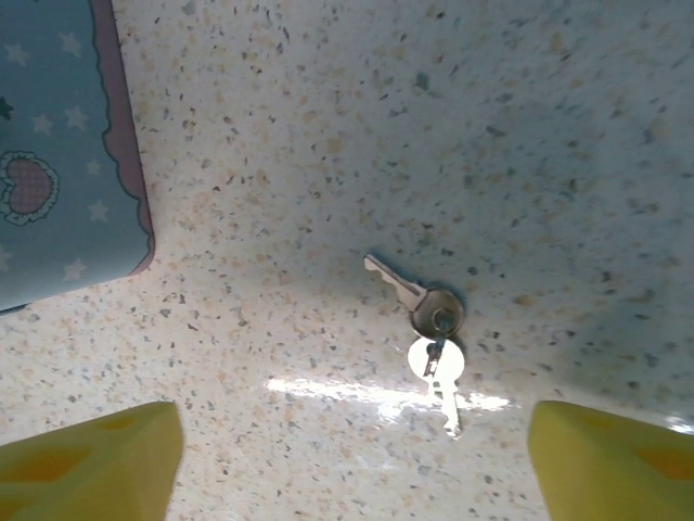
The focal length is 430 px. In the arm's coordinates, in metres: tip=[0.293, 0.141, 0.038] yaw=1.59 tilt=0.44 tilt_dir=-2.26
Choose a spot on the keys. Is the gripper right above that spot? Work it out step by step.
Keys: pixel (432, 326)
Where the gripper would land: (389, 370)
Gap right in the picture ≈ 0.011 m
Gap up in the picture ≈ 0.015 m
Picture right, in the arm's axes = (cos(yaw), sin(yaw)) = (cos(1.59), sin(1.59)) = (-0.019, 1.000)
Picture up, in the arm's axes = (-sin(yaw), cos(yaw)) = (-1.000, -0.019)
Move = gap right × picture right + gap up × picture up = 0.011 × (-0.019, 1.000) + 0.015 × (-1.000, -0.019) = (-0.015, 0.011) m
Target = tip + move = (0.293, 0.141) + (-0.015, 0.011) = (0.278, 0.152) m
Distance to move = √((-0.015)² + 0.011²) = 0.019 m
Lined up (within 0.02 m)? 0.019 < 0.02, so yes
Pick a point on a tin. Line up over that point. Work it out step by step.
Tin: pixel (53, 142)
Where the gripper would land: (389, 370)
Gap right in the picture ≈ -0.082 m
Gap up in the picture ≈ 0.064 m
Picture right, in the arm's axes = (cos(yaw), sin(yaw)) = (cos(1.59), sin(1.59)) = (-0.019, 1.000)
Picture up, in the arm's axes = (-sin(yaw), cos(yaw)) = (-1.000, -0.019)
Move = gap right × picture right + gap up × picture up = -0.082 × (-0.019, 1.000) + 0.064 × (-1.000, -0.019) = (-0.062, -0.083) m
Target = tip + move = (0.293, 0.141) + (-0.062, -0.083) = (0.231, 0.058) m
Distance to move = √((-0.062)² + (-0.083)²) = 0.104 m
Lined up already (within 0.02 m)? 0.104 ≥ 0.02, so no
